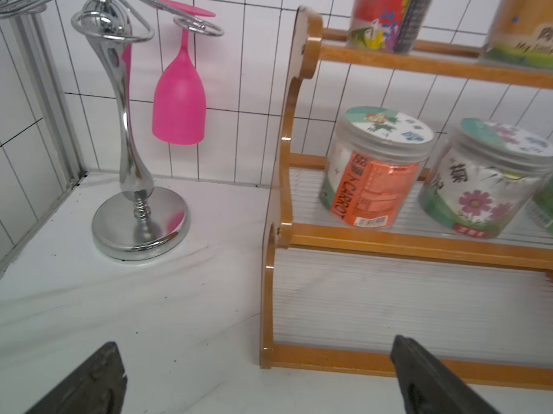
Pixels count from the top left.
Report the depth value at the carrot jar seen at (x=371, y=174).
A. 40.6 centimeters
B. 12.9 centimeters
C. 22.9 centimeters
C
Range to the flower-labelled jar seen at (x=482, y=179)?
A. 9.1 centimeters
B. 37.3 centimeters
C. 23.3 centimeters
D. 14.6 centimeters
C
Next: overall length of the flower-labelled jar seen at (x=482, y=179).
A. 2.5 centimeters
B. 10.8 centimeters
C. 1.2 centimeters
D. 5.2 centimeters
B
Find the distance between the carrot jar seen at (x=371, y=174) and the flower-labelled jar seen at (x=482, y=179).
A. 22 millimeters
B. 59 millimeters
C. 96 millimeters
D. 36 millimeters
C
